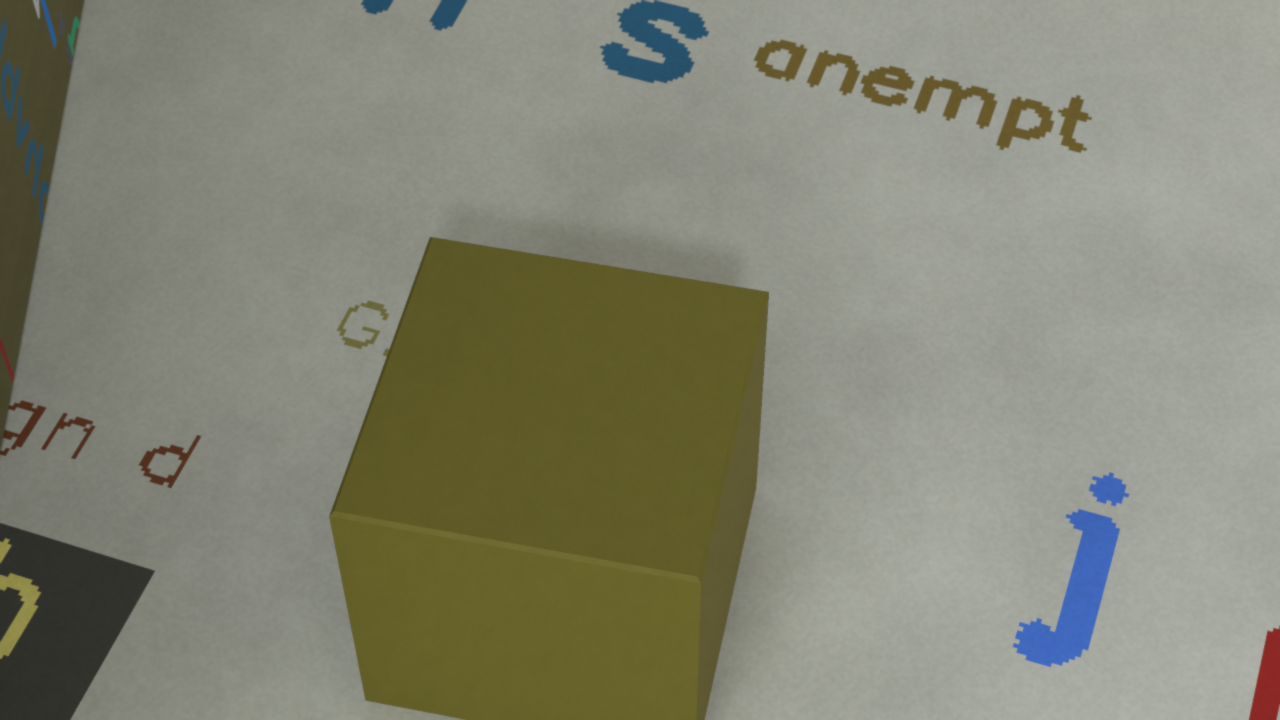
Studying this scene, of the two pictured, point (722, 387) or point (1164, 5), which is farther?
point (1164, 5)

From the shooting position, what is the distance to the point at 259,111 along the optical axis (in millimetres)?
363

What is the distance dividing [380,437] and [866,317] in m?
0.10

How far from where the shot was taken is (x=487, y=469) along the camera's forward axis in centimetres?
26.6

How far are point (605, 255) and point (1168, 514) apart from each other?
0.301ft

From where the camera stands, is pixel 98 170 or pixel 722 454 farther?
pixel 98 170

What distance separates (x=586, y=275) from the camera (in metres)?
0.28

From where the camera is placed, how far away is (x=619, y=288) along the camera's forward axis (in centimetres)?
28.3

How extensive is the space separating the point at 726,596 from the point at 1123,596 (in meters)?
0.06

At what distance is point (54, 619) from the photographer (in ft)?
1.00

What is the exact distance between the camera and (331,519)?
26.3 cm

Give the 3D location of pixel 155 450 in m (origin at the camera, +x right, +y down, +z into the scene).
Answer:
(-0.069, 0.013, 0.322)

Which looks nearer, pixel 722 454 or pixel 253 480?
pixel 722 454

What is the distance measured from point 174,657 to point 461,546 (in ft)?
0.20

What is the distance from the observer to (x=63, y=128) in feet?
1.19

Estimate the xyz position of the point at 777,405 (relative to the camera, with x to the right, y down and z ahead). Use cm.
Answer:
(2.0, 0.7, 32.7)

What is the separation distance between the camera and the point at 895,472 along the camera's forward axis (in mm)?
319
